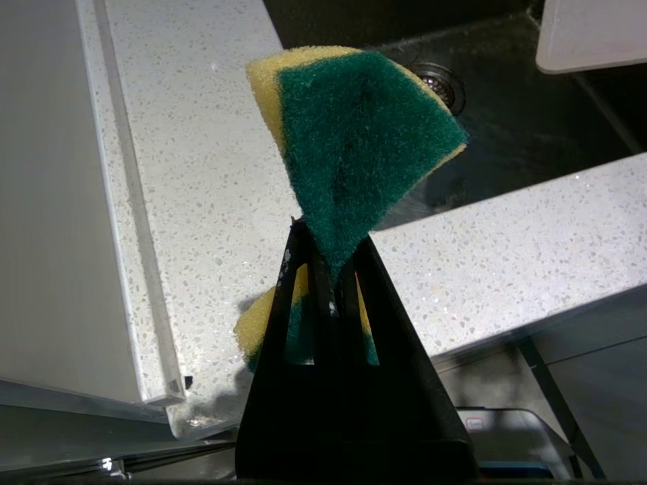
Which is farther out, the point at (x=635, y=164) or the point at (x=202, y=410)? the point at (x=635, y=164)
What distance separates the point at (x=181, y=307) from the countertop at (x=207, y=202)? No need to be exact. 88 mm
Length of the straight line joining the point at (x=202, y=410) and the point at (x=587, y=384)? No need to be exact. 888 mm
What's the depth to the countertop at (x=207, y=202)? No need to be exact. 347 mm
